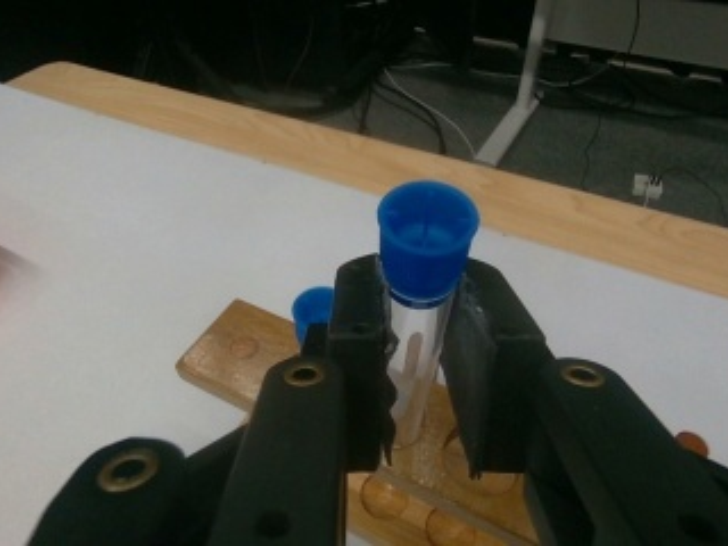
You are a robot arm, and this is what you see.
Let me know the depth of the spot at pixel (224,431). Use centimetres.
24.5 centimetres
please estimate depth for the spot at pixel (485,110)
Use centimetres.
168.7 centimetres
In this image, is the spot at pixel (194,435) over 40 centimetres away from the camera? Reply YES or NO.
NO
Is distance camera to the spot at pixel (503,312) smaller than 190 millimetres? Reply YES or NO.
YES
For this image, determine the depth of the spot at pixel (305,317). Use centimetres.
12.1 centimetres
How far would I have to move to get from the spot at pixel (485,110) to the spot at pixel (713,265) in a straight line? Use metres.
1.469 metres
